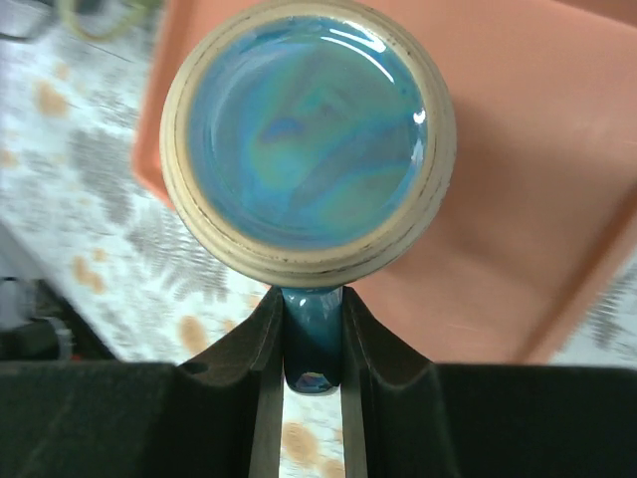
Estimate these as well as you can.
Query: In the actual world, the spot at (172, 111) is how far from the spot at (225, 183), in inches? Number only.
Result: 1.0
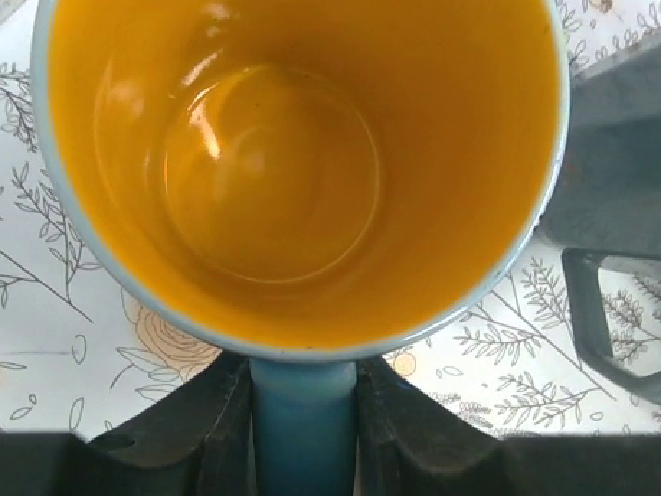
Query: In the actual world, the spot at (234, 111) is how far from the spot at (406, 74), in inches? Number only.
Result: 1.9
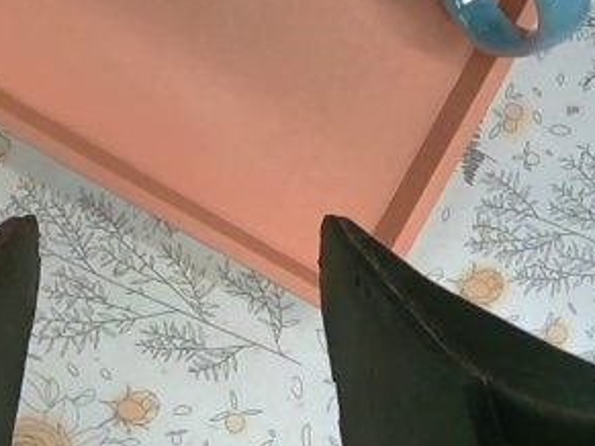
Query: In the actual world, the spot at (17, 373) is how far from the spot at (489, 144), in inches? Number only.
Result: 11.8
